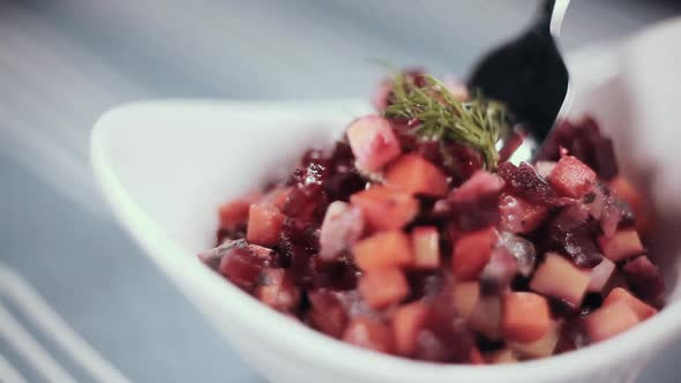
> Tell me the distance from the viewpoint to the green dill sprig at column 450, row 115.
8.8 inches
